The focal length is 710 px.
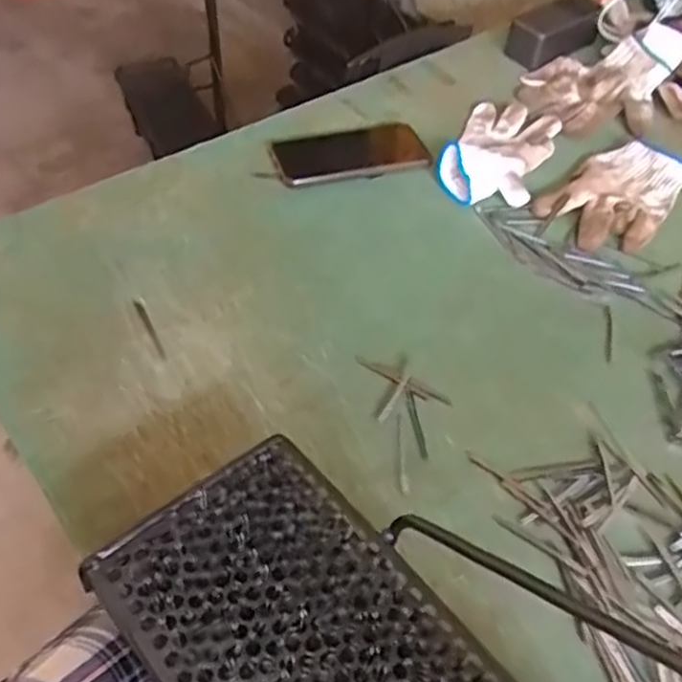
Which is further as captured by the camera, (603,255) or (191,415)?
(603,255)

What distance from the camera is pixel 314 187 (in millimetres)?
744

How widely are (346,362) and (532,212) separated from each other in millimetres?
279

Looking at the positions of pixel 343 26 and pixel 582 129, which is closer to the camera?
pixel 582 129

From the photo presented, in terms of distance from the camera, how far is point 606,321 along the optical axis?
64.1 centimetres

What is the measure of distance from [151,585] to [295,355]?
0.243 m

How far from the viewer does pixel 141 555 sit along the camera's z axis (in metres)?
0.401

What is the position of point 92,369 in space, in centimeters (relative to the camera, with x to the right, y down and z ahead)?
(-19.9, 2.3, 56.8)

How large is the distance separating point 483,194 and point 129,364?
0.399 meters

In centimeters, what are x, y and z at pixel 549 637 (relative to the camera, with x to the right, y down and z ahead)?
(13.5, 19.2, 45.7)

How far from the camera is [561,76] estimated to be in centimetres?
88.7

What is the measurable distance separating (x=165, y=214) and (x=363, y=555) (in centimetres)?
41.2

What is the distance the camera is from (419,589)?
1.335 feet

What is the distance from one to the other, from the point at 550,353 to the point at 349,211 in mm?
253

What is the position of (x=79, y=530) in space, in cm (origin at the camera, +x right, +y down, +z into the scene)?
(-18.1, 13.1, 49.1)

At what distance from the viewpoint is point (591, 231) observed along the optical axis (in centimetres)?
70.5

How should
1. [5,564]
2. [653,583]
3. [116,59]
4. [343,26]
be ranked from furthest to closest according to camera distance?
[116,59], [343,26], [5,564], [653,583]

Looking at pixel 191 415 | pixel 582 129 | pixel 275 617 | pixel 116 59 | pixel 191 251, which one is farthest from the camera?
pixel 116 59

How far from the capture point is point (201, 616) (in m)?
0.382

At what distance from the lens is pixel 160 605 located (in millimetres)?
384

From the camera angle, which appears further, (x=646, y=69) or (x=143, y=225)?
(x=646, y=69)

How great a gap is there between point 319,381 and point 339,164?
290mm

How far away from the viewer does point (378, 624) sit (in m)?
0.380
